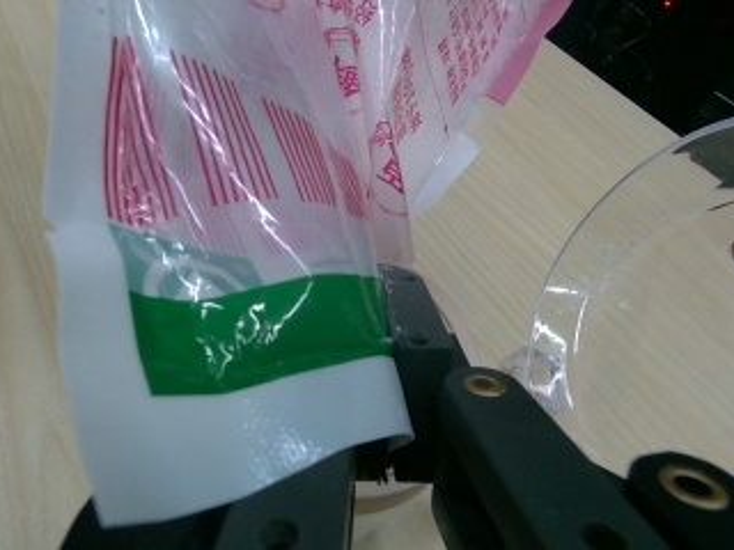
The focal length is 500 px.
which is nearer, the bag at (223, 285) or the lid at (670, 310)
The bag
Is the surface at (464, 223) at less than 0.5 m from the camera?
Yep
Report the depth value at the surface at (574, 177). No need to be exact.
0.39 m
